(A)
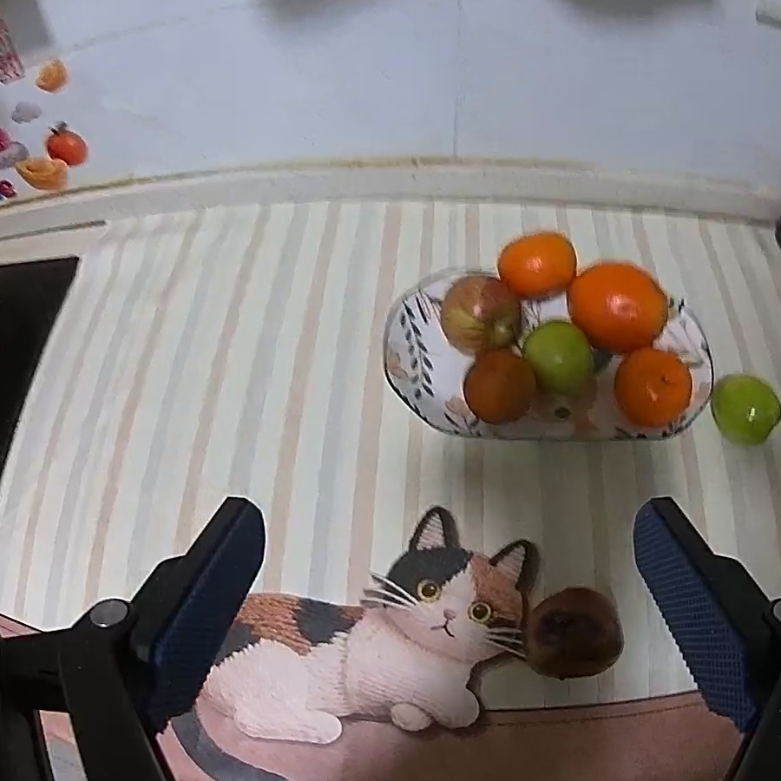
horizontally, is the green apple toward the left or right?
Right

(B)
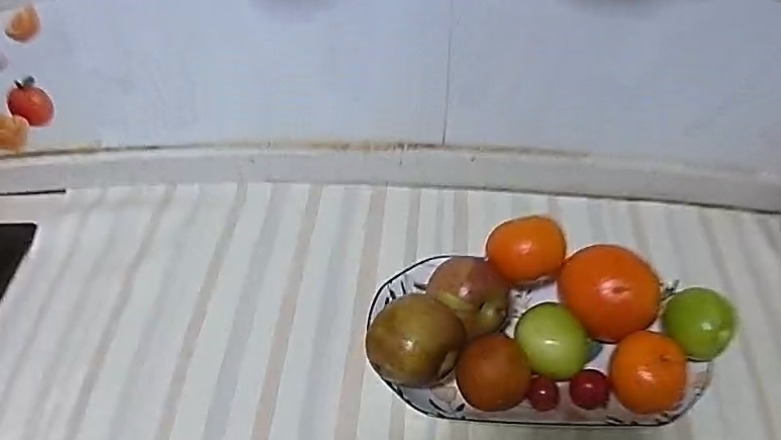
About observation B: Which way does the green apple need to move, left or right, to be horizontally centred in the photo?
Left

